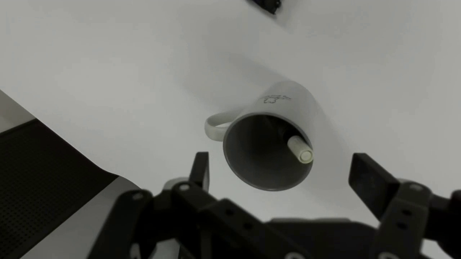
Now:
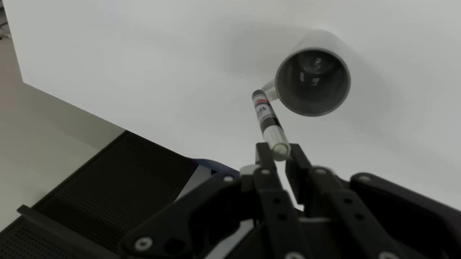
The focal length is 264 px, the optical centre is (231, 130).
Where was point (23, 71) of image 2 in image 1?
out of view
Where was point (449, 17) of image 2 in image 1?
[389, 117]
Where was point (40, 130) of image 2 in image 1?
out of view
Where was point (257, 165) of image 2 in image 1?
on the gripper
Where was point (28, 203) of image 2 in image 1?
out of view
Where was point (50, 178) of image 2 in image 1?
out of view
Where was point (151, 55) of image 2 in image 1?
[78, 49]
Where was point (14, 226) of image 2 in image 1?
out of view
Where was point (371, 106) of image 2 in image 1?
hidden
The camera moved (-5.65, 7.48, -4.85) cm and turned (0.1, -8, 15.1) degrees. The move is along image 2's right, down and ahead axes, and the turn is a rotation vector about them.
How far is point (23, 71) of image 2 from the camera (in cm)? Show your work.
Same point in image 1: out of view, so can't triangulate
Depth by eye ≈ 65.4 cm
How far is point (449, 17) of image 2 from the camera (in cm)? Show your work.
Same point in image 1: (389, 117)
Lens distortion: small
With the camera's turn undone = (389, 117) rotated by (-0.1, 8, -15.1) degrees = (433, 66)
Disparity in y = 66 − 17 = 49 px
Pixels from centre = 66 − 130 = -64 px
Depth = (focal length × move down − pixels from centre × move ahead) ÷ disparity = (264 × 7.48 − (-64) × (-4.85)) ÷ 49 = (1974.72 − 310.4) ÷ 49 = 1664.32 ÷ 49 = 34.0 cm
